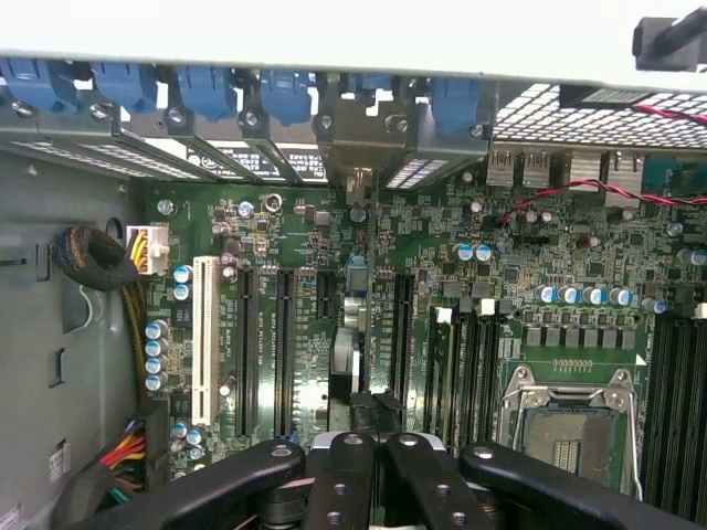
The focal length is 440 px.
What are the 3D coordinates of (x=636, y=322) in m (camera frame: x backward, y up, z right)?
(-0.235, -0.029, 0.155)

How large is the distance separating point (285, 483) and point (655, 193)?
0.239 m

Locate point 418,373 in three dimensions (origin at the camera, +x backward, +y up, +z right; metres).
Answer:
(-0.234, -0.056, 0.035)

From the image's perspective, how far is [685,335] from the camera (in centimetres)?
23.4

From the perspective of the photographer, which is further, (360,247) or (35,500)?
(360,247)

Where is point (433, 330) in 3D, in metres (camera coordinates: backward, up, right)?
(-0.231, -0.032, 0.043)

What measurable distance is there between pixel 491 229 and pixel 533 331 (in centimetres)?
5.9

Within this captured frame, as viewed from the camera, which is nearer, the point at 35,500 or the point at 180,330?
the point at 35,500

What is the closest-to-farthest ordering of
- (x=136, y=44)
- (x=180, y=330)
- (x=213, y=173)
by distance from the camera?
1. (x=136, y=44)
2. (x=213, y=173)
3. (x=180, y=330)

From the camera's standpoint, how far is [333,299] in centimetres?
22.9

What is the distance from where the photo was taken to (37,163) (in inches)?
6.05

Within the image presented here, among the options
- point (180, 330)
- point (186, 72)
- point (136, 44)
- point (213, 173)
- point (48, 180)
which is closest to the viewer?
point (136, 44)

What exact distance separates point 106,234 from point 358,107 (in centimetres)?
13.5

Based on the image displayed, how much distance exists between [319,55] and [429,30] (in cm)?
2.0

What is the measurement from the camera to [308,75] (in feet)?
0.349

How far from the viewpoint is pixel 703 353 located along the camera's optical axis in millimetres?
236

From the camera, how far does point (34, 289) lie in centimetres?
15.7

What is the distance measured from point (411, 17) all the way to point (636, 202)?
174mm

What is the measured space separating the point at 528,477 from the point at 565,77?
76mm

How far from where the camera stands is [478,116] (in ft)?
0.379

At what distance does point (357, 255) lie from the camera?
0.227 meters

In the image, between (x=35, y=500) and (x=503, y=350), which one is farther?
(x=503, y=350)

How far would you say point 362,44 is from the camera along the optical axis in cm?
7.6
